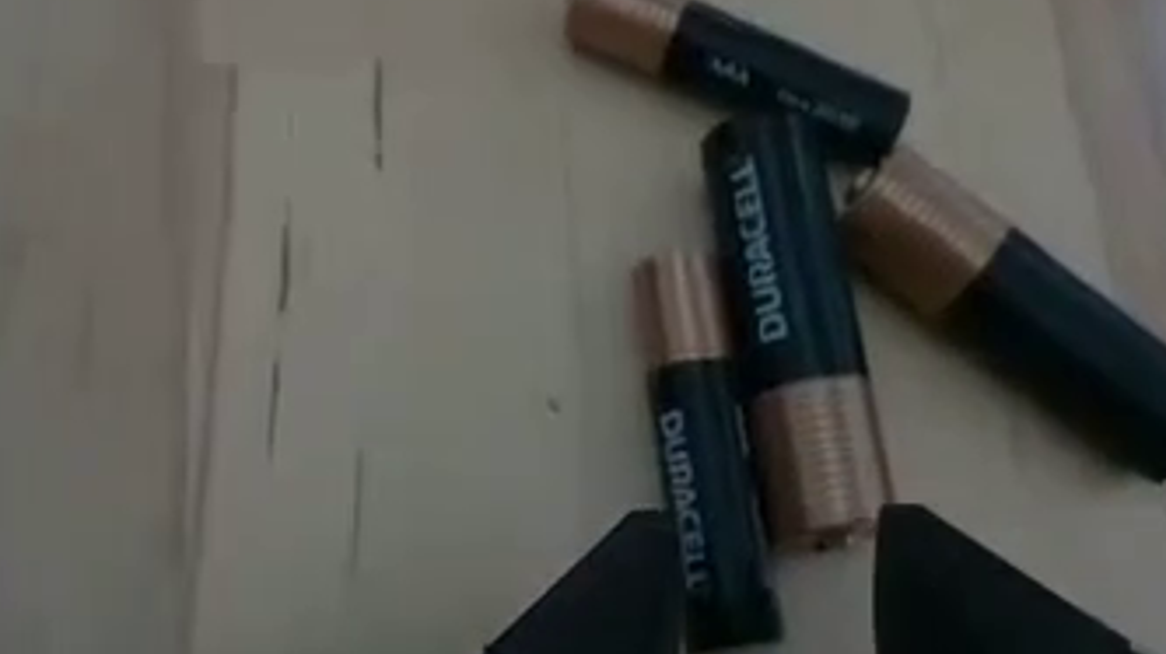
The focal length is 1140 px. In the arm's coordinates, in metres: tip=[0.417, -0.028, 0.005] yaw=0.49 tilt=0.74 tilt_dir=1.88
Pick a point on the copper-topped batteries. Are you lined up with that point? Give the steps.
Copper-topped batteries: at (786, 368)
Spot straight below the gripper: (735, 555)
Offset right in the picture ~ 0.005 m
Offset up in the picture ~ 0.019 m
Picture right, in the arm's axes = (cos(yaw), sin(yaw)) = (cos(0.49), sin(0.49)) = (0.882, 0.471)
Picture up, in the arm's axes = (-sin(yaw), cos(yaw)) = (-0.471, 0.882)
Move = offset right * picture right + offset up * picture up = 0.005 * (0.882, 0.471) + 0.019 * (-0.471, 0.882) = (-0.005, 0.019) m
Goal = tip + move = (0.417, -0.028) + (-0.005, 0.019) = (0.412, -0.009) m
Distance to move = sqrt((-0.005)**2 + 0.019**2) = 0.01965 m
Lined up (within 0.02 m)? 0.01965 < 0.02, so yes
